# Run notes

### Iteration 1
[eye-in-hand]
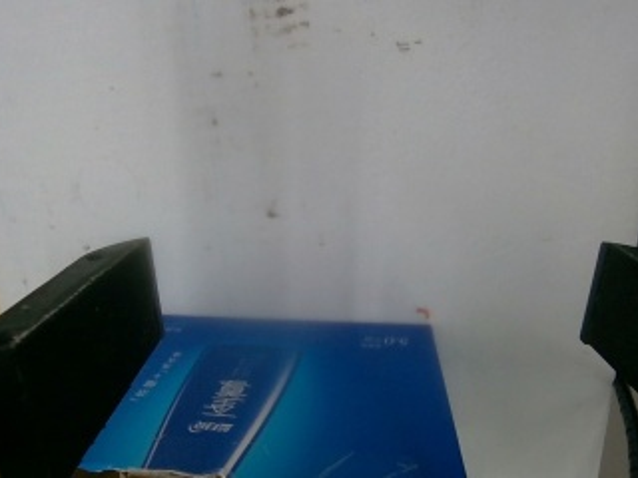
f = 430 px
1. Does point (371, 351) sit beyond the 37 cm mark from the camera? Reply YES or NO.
NO
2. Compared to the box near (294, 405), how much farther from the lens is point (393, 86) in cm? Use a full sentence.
Taking the box near (294, 405) as the reference, point (393, 86) is farther away by 5.0 cm.

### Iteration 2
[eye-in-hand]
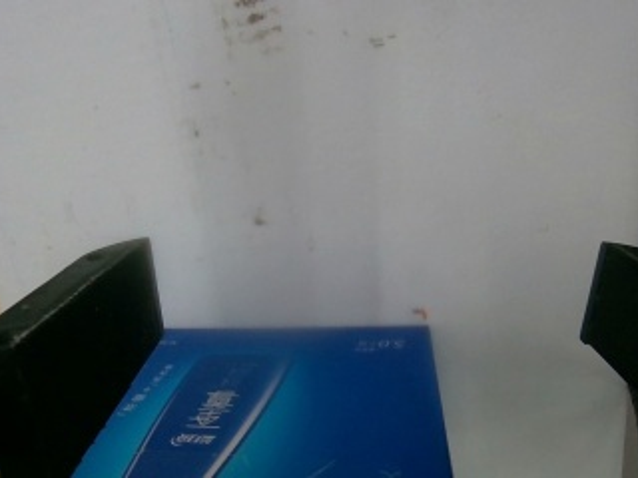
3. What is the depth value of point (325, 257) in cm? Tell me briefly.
The z-distance from the camera to point (325, 257) is 31.8 cm.

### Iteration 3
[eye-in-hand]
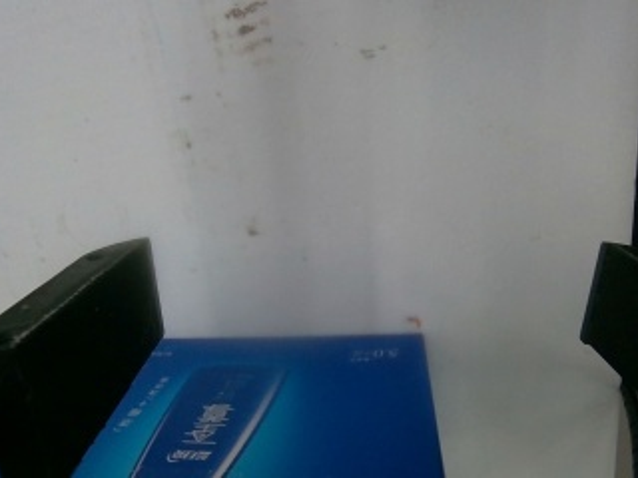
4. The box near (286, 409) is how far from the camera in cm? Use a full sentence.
From the look of it, the box near (286, 409) is 24.6 cm from the camera.
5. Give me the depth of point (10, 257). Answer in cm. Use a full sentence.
The distance between the camera and point (10, 257) comes out to 35.8 cm.
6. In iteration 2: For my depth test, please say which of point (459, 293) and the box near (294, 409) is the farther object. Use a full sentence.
Comparing the box near (294, 409) and point (459, 293), the more distant object is point (459, 293).
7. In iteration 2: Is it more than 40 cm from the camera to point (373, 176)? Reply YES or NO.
NO
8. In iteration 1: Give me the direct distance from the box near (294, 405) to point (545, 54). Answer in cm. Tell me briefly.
From the box near (294, 405) to point (545, 54) it is 26.2 cm.
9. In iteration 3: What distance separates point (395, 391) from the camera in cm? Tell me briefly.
In camera coordinates, point (395, 391) has a depth of 25.3 cm.
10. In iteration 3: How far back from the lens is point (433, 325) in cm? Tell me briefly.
The camera sees point (433, 325) at a depth of 31.8 cm.
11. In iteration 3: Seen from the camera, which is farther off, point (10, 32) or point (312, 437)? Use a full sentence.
Given point (10, 32) and point (312, 437), the farther one from the lens is point (10, 32).
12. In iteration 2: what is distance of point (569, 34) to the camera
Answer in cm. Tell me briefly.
The camera is separated from point (569, 34) by 25.5 cm.
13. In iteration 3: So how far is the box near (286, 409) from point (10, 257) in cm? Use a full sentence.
The vector from the box near (286, 409) to point (10, 257) has a length of 27.2 cm.
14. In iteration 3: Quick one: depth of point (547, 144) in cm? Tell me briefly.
Measured from the camera, point (547, 144) is 27.3 cm away.
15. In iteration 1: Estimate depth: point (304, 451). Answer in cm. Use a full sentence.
Seen from the camera, point (304, 451) lies at a depth of 20.2 cm.
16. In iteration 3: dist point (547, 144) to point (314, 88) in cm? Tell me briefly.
Between point (547, 144) and point (314, 88), the distance is 15.5 cm.
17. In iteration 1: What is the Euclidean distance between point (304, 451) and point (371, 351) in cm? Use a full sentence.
The actual distance between point (304, 451) and point (371, 351) is close to 10.1 cm.
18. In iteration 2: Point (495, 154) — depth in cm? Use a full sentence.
Relative to the camera, point (495, 154) sits at a depth of 28.0 cm.
